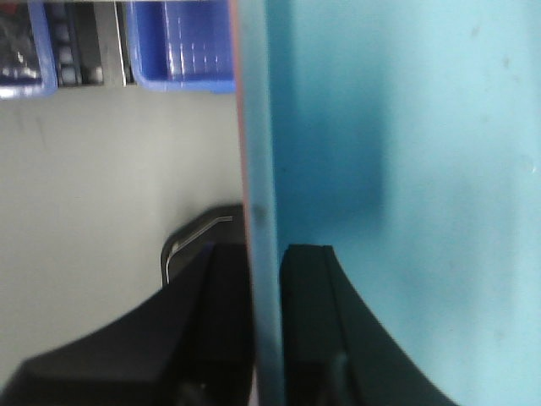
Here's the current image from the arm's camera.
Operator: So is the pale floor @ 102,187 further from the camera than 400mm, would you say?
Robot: yes
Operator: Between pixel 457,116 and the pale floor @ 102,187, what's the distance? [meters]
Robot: Approximately 0.888m.
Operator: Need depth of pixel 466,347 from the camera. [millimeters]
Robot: The camera is 177mm from pixel 466,347.
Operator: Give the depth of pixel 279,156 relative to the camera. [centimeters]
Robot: It's roughly 16.1cm from the lens.
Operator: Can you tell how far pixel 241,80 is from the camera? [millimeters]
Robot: I'd say 96mm.
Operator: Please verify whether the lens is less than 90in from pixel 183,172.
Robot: yes
